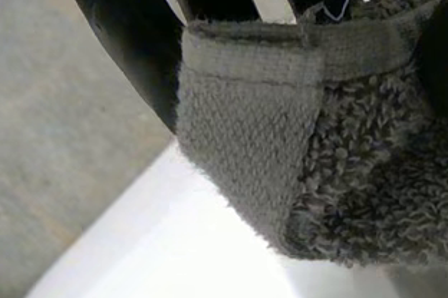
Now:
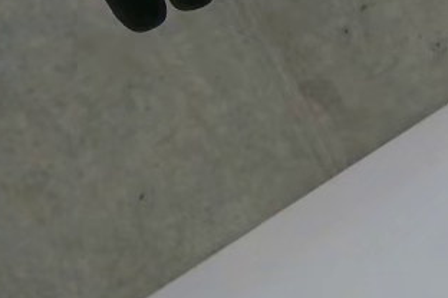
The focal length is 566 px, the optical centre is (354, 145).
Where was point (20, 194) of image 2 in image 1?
out of view
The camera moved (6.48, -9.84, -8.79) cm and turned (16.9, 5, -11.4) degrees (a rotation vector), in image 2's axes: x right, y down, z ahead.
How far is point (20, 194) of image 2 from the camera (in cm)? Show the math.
Same point in image 1: out of view, so can't triangulate
Estimated depth ≈ 57.0 cm
